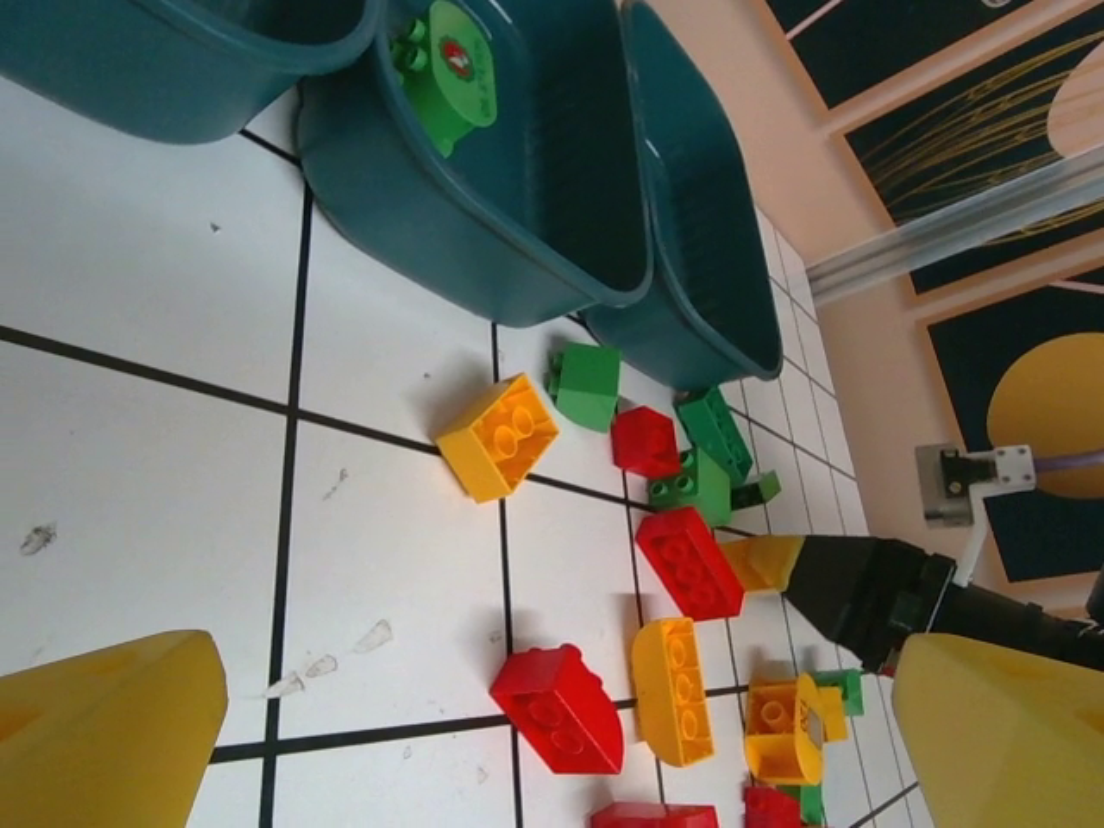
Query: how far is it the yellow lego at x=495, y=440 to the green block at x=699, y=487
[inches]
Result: 6.0 inches
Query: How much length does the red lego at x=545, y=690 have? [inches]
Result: 2.2 inches
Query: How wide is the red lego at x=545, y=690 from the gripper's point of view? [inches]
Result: 1.5 inches
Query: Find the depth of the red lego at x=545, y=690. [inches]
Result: 9.4 inches
